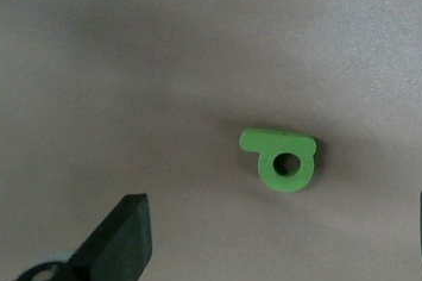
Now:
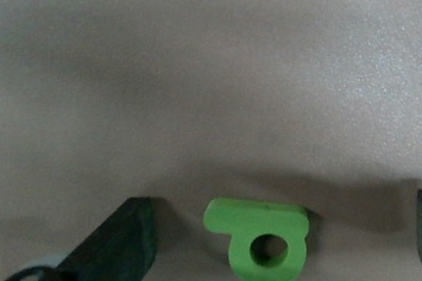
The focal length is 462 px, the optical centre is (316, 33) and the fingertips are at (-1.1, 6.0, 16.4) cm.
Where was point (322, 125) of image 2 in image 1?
[325, 75]
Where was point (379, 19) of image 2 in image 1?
out of view
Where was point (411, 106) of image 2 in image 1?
[393, 61]
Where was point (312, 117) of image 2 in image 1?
[316, 68]
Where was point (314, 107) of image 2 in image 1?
[319, 61]
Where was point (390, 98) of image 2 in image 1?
[377, 55]
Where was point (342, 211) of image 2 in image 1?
[341, 138]
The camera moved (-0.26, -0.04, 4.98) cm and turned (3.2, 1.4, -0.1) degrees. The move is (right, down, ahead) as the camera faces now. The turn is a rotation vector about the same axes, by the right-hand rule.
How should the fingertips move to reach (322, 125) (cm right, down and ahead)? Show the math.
Same point in image 1: (325, 75)
Lens distortion: small
With the camera's turn undone = (325, 75) rotated by (-3.2, -1.4, 0.1) degrees = (314, 101)
Disparity in y = 101 - 125 = -24 px
Pixels from centre = 101 - 33 = 68 px
Depth = (focal length × move down - pixels from centre × move ahead) / disparity = (462 × (-0.04) - 68 × 4.98) / (-24) = (-18.48 - 338.64) / (-24) = -357.12 / (-24) = 14.9 cm
Right of the camera = (x - centre x) × depth / focal length = (322 - 316) × 14.9 / 462 = 0.2 cm
Down from the camera = (y - centre y) × depth / focal length = (125 - 33) × 14.9 / 462 = 3.0 cm
Offset = (right, down, depth) - fingertips = (0.2, 3.0, 14.9) - (-1.1, 6.0, 16.4) = (1.3, -3.0, -1.5) cm
Would closing now pinch that exact spot? no
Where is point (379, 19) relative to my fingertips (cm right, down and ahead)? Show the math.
Same point in image 1: out of view, so can't triangulate
Estimated depth ≈ 15.2 cm
Right of the camera = (x - centre x) × depth / focal length = (379 - 316) × 15.2 / 462 = 2.1 cm
Down from the camera = (y - centre y) × depth / focal length = (19 - 33) × 15.2 / 462 = -0.5 cm
Offset = (right, down, depth) - fingertips = (2.1, -0.5, 15.2) - (-1.1, 6.0, 16.4) = (3.2, -6.5, -1.2) cm
Would closing now pinch that exact spot? no
